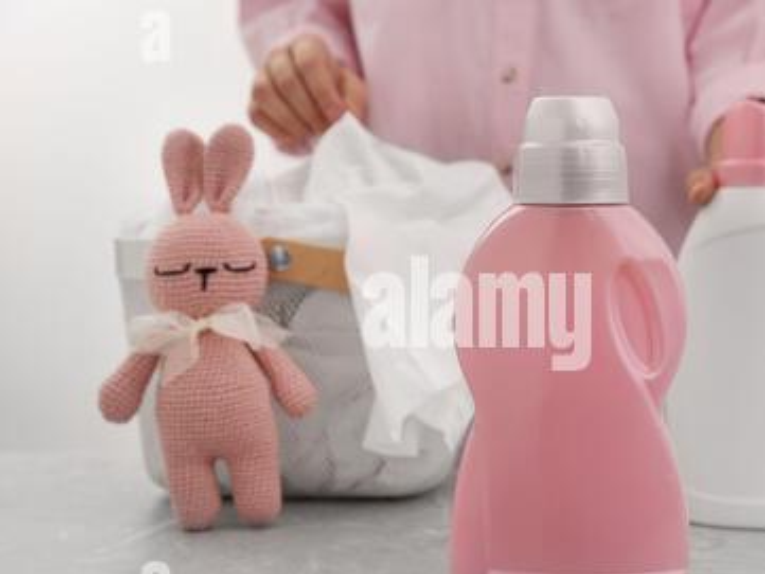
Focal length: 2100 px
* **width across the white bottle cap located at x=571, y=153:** 0.06 meters
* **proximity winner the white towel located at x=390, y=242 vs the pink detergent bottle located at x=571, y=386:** the pink detergent bottle
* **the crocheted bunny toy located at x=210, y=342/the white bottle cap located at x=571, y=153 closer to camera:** the white bottle cap
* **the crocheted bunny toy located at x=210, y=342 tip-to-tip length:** 0.24 meters
